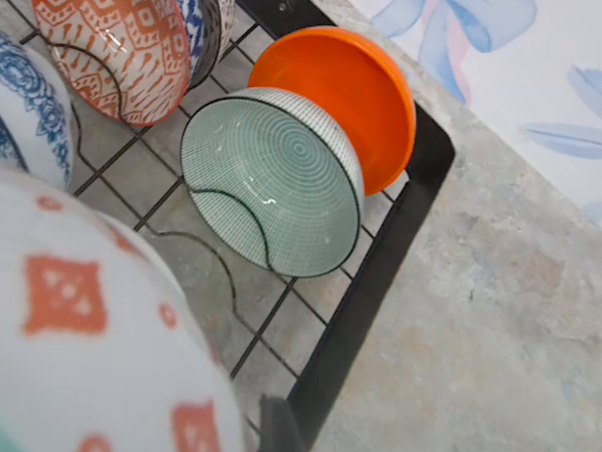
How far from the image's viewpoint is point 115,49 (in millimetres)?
327

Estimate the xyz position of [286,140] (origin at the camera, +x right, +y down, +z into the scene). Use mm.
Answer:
(-10, -48, 306)

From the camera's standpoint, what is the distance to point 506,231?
473mm

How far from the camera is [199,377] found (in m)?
0.070

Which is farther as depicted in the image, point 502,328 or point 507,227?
point 507,227

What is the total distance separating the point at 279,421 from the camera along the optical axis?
9.1 centimetres

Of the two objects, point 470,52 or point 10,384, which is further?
point 470,52

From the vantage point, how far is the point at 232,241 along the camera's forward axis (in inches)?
13.37

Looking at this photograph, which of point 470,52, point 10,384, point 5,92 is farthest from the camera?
point 470,52

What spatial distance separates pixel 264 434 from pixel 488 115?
474 mm

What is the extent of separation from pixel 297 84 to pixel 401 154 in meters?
0.078

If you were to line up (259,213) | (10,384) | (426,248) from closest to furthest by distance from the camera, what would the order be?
1. (10,384)
2. (259,213)
3. (426,248)

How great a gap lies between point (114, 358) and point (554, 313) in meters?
0.466

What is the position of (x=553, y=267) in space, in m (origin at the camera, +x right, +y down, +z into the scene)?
(0.208, 0.028, 0.485)

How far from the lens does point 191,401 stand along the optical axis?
0.066 m

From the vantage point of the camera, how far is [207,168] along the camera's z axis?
322 mm

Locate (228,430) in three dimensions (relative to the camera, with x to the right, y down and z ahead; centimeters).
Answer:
(-1.0, 2.4, 7.2)

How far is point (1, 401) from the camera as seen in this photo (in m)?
0.047

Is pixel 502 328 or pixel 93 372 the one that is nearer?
pixel 93 372

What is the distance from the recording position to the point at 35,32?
29.8 cm

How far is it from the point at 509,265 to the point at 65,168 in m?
0.363

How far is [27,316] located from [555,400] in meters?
0.451

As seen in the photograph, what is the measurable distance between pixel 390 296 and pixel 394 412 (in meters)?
0.069
